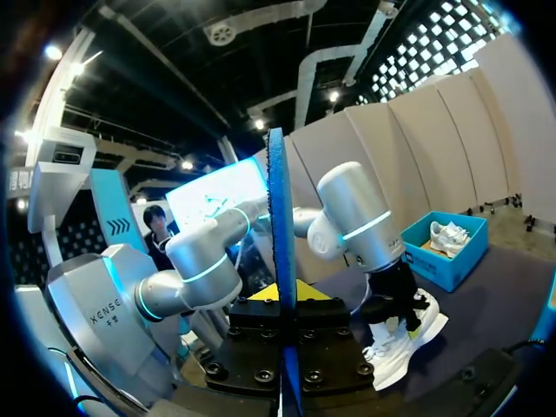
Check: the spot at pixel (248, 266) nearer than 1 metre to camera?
No

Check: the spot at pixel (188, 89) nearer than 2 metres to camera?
No

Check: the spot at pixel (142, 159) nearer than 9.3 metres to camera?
Yes

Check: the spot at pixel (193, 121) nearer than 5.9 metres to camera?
Yes

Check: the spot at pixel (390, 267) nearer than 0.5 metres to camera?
Yes

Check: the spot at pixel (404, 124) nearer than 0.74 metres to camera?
No

